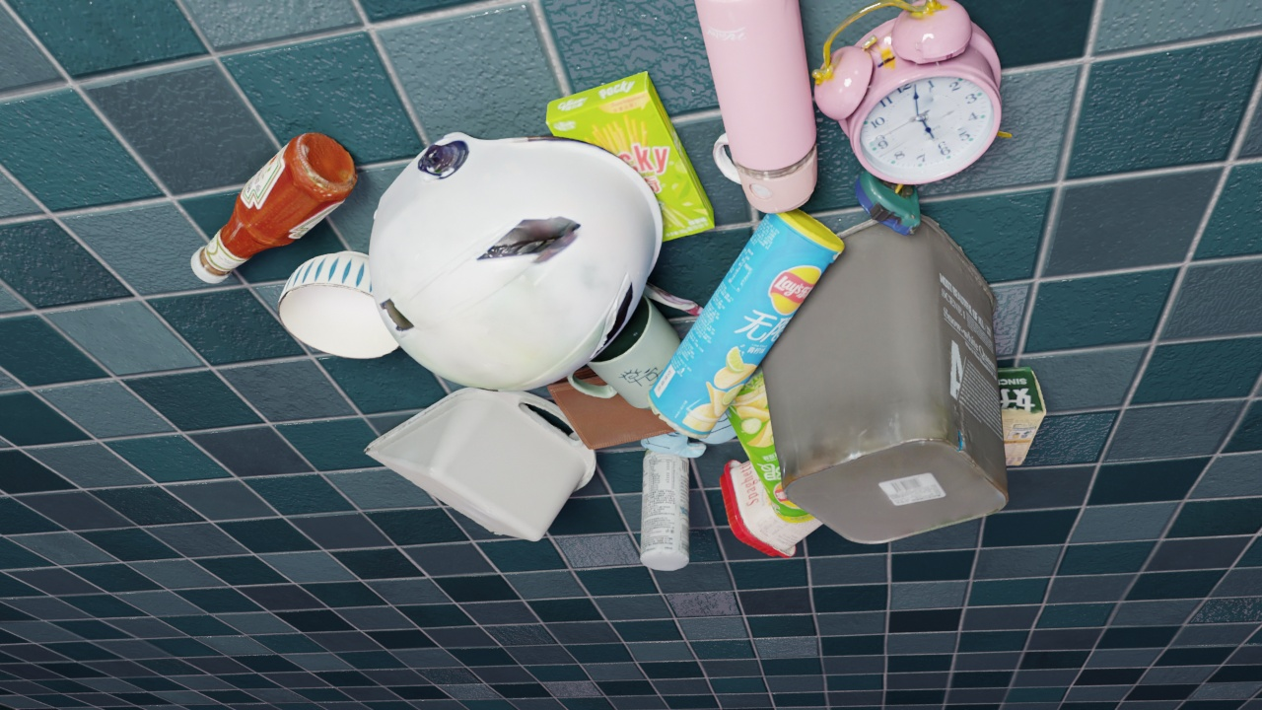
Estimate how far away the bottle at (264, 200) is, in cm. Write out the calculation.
Edges: (197, 277), (344, 146)
Physical size across the line of sight ≈ 16.8 cm
Size in the image = √((344 - 197)² + (277 - 146)²) = 197 px
Focal length ≈ 900 px
Depth = focal length × physical size / size in the image = 900 × 16.8 / 197 = 76.8 cm
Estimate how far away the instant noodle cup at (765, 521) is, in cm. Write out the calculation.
Edges: (724, 467), (807, 537)
Physical size across the line of sight ≈ 13.3 cm
Size in the image = √((807 - 724)² + (537 - 467)²) = 109 px
Depth = focal length × physical size / size in the image = 900 × 13.3 / 109 = 109.8 cm
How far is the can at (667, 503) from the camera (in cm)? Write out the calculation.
Edges: (665, 453), (665, 571)
Physical size across the line of sight ≈ 14.3 cm
Size in the image = 571 - 453 = 118 px
Depth = focal length × physical size / size in the image = 900 × 14.3 / 118 = 109.1 cm
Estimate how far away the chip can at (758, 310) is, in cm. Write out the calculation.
Edges: (815, 219), (667, 423)
Physical size across the line of sight ≈ 22.0 cm
Size in the image = √((815 - 667)² + (423 - 219)²) = 252 px
Depth = focal length × physical size / size in the image = 900 × 22.0 / 252 = 78.6 cm
